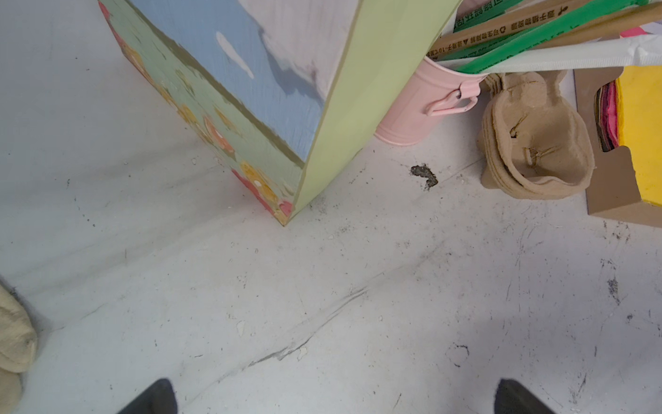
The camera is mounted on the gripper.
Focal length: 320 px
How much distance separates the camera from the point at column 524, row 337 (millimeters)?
317 millimeters

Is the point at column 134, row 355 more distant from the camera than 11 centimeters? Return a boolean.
true

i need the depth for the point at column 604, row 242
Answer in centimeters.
36.8 centimeters

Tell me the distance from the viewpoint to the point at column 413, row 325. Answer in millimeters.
297 millimeters

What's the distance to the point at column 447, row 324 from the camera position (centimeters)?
30.4 centimeters

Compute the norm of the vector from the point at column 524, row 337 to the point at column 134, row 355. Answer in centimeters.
35.7 centimeters

